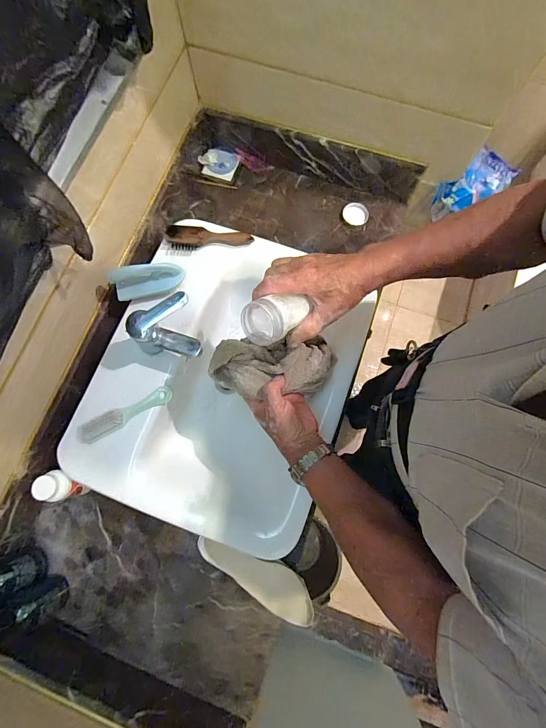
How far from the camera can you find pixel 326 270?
16.51 inches

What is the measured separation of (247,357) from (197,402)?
26.7 cm

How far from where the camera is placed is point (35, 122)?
1.317 feet

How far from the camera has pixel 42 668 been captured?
560 millimetres

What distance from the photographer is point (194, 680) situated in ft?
1.980

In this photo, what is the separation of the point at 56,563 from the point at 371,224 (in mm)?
955

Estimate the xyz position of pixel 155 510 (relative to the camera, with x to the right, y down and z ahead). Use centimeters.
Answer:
(-19.4, 24.1, 56.1)

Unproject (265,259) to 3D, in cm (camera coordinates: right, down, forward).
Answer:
(-1.4, -20.5, 67.2)

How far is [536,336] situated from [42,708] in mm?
780

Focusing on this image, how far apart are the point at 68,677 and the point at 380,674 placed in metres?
0.913

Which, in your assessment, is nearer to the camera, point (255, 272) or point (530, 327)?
point (530, 327)

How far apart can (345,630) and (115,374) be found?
1159mm

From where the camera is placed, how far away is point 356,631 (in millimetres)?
1160

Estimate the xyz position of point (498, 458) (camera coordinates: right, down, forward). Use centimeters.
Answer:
(15.4, 6.5, 23.2)

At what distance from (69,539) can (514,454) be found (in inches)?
29.51

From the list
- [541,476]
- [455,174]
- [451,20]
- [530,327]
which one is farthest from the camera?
[455,174]

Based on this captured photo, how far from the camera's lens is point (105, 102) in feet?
1.554

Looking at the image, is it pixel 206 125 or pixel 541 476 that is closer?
pixel 541 476

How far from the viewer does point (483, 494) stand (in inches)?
9.06

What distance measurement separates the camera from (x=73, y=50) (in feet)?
1.330

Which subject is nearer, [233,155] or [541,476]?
[541,476]

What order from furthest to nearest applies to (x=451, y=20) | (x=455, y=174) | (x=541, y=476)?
(x=455, y=174) > (x=451, y=20) > (x=541, y=476)

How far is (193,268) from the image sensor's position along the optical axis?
67.2 cm
